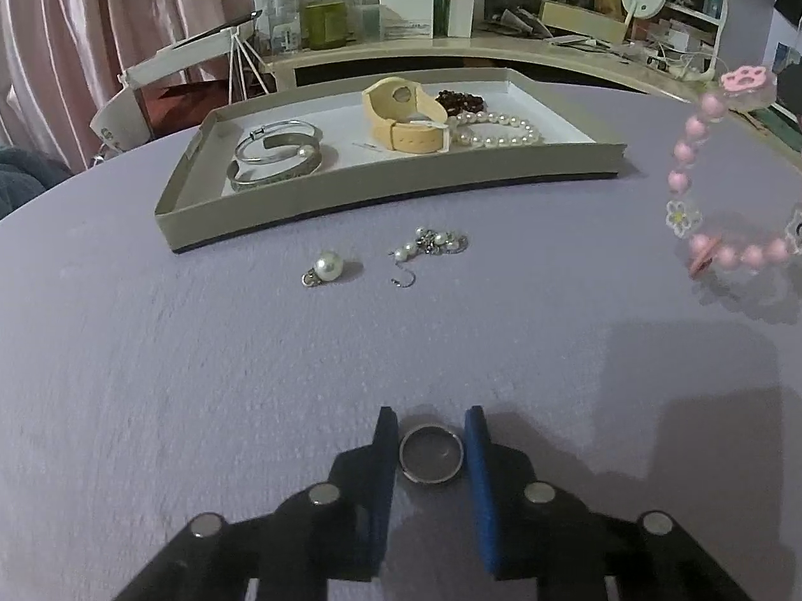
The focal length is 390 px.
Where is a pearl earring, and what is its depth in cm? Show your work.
Location: (329, 267)
Endpoints: (312, 287), (338, 254)
Size in pixels = √((338 - 312)² + (287 - 254)²) = 42 px
Real size ≈ 1.9 cm
Distance = focal length × real size / size in pixels = 390 × 1.9 / 42 = 17.6 cm
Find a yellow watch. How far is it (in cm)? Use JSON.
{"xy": [392, 100], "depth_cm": 26.7}
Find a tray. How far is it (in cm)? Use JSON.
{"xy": [197, 209], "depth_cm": 17.3}
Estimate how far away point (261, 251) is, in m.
0.186
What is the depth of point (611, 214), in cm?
21.0
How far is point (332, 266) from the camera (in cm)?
16.7
